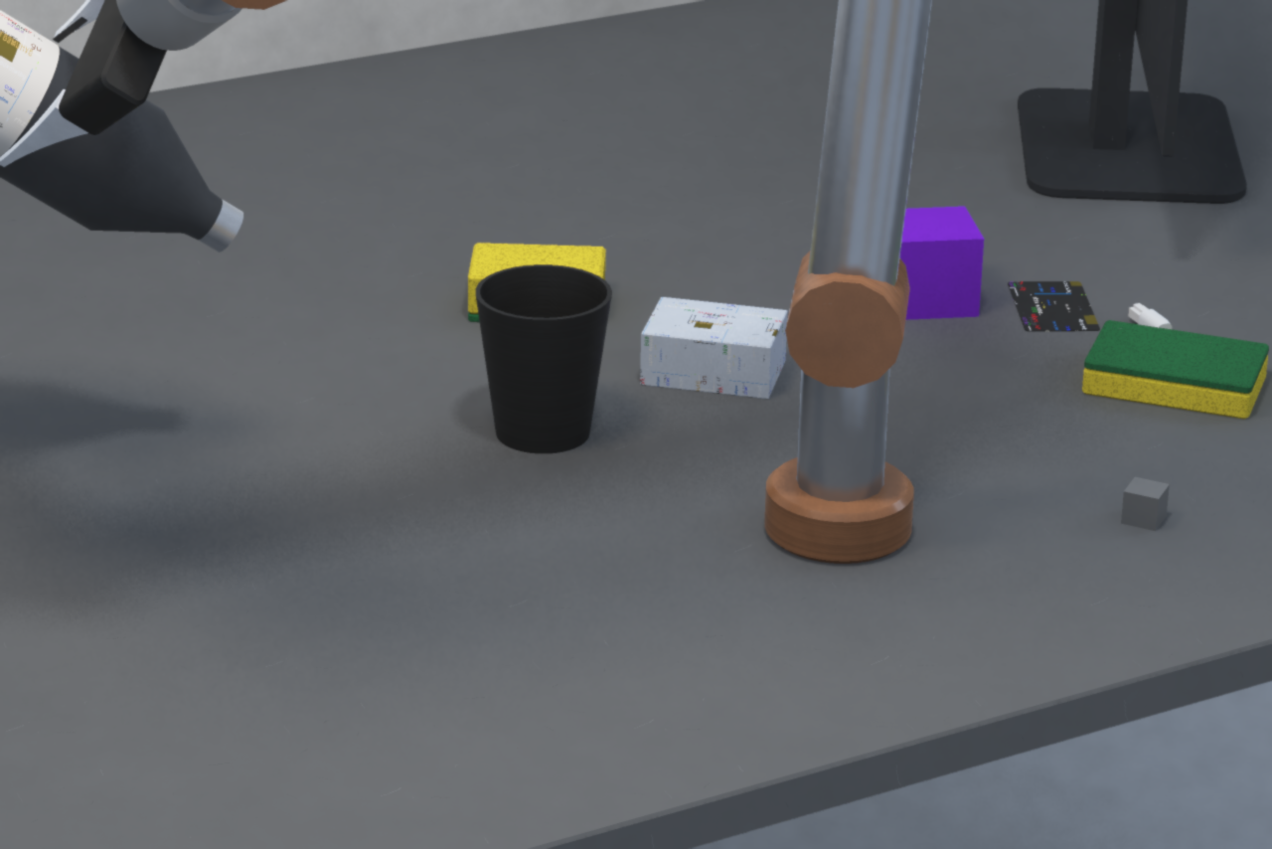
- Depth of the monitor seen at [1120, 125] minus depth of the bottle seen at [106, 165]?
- approx. 0.63 m
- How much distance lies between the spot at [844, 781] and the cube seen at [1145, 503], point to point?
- approx. 0.35 m
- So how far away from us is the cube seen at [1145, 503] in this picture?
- approx. 2.19 m
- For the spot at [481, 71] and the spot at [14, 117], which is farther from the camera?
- the spot at [481, 71]
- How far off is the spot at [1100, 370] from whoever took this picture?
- approx. 2.36 m
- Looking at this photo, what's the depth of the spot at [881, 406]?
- approx. 2.13 m
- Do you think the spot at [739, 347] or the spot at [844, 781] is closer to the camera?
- the spot at [844, 781]
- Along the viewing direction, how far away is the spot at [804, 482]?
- approx. 2.15 m
